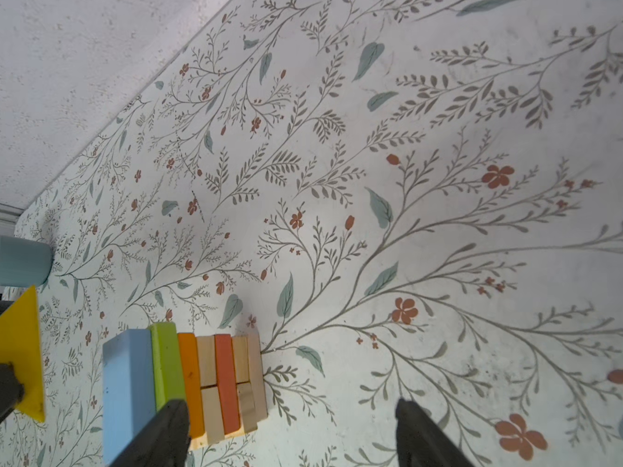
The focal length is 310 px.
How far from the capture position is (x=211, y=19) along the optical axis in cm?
40.2

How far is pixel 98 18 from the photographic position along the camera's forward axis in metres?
0.41

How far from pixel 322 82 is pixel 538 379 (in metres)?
0.24

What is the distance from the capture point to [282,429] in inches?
8.64

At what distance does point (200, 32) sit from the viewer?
0.41 m

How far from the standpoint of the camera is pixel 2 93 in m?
0.47

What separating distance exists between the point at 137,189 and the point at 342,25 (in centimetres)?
31.5

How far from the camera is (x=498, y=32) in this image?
206 mm

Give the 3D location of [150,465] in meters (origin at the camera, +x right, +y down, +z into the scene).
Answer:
(-0.037, 0.049, 0.067)

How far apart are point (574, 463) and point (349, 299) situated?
5.04 inches

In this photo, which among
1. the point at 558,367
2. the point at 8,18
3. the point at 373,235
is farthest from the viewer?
the point at 8,18

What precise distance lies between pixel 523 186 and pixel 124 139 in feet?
1.65

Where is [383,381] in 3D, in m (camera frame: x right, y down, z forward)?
(0.043, 0.086, 0.193)

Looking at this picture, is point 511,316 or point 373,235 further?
point 373,235

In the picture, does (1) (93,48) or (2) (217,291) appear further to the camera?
(1) (93,48)

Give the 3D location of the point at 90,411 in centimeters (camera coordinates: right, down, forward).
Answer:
(-26.7, 20.1, 35.3)

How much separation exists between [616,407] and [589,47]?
0.553 ft

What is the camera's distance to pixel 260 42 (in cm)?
33.3

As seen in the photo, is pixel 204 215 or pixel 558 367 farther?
pixel 204 215

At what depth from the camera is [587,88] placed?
175mm

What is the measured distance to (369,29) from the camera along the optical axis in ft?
0.85

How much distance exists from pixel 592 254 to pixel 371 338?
118 millimetres

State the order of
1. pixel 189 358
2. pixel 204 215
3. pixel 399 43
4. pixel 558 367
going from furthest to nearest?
pixel 204 215 > pixel 399 43 > pixel 189 358 > pixel 558 367
